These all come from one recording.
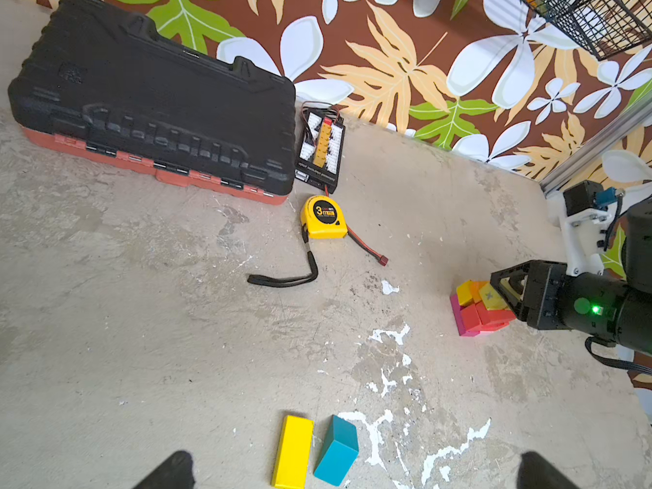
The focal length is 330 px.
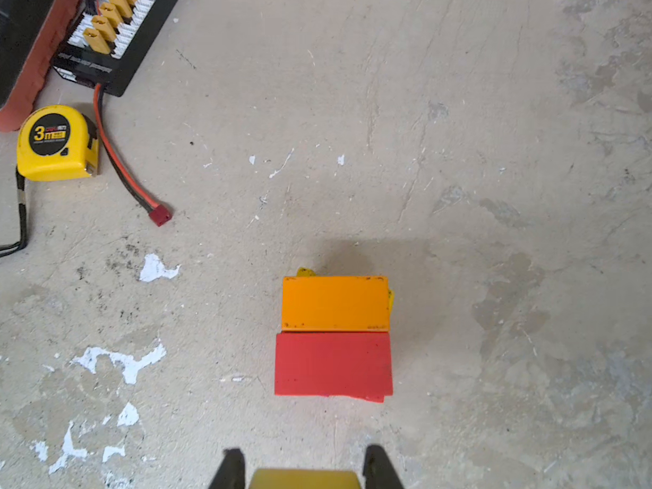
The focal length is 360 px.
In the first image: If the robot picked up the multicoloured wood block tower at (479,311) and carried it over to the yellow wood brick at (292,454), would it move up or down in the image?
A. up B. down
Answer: B
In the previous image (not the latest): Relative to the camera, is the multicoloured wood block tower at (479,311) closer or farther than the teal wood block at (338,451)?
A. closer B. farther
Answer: B
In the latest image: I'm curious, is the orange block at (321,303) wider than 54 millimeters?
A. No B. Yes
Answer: A
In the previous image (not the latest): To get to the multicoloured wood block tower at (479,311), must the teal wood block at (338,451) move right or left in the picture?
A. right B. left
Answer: A
